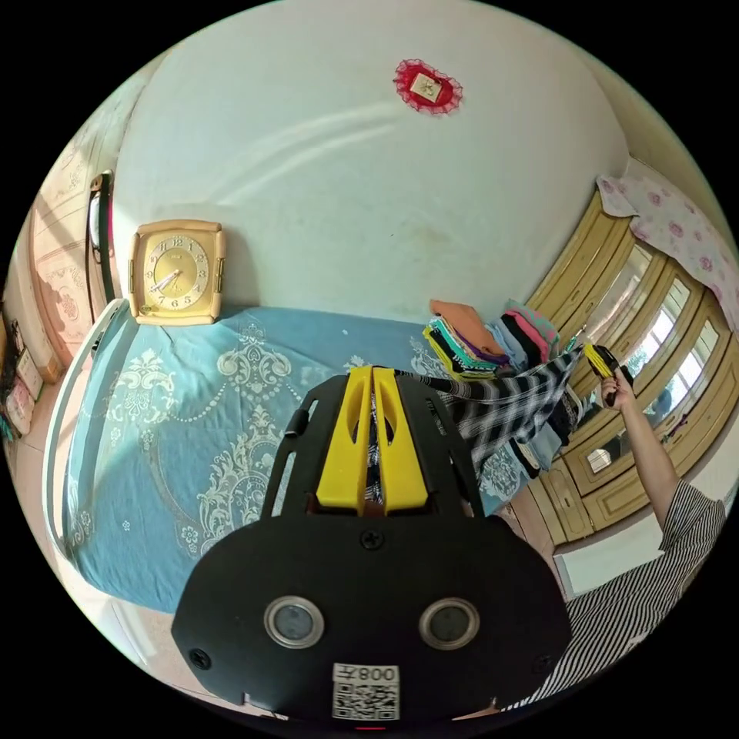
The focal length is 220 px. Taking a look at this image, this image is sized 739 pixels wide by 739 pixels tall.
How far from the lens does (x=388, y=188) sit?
2.375ft

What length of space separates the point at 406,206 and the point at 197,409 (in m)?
1.175

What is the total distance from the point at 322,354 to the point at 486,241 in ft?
3.660

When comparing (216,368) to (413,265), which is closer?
(216,368)

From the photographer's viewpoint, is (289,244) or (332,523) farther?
(289,244)

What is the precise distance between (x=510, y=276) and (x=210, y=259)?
1752 millimetres

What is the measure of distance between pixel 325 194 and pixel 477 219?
792 millimetres

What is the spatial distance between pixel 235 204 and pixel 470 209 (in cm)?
110.0

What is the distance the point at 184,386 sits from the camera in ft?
1.973

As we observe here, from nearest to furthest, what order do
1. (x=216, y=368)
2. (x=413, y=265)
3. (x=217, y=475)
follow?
(x=217, y=475) → (x=216, y=368) → (x=413, y=265)

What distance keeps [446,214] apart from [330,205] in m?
0.568

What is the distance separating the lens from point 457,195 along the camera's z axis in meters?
0.786

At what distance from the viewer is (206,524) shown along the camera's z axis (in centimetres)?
39.0

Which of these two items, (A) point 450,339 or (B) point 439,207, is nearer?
(B) point 439,207

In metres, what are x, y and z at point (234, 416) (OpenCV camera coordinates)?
(-0.455, 0.133, 0.616)

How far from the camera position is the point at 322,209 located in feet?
2.410

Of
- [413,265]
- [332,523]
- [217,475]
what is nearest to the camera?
[332,523]

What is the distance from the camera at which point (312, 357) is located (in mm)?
872

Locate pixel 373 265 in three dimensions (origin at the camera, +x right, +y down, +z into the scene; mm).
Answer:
(2, -553, 999)

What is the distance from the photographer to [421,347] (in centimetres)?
121.6

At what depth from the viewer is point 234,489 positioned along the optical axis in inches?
19.02

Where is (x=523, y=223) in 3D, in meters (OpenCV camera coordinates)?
(0.926, -0.942, 0.941)

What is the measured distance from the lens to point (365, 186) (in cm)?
69.7
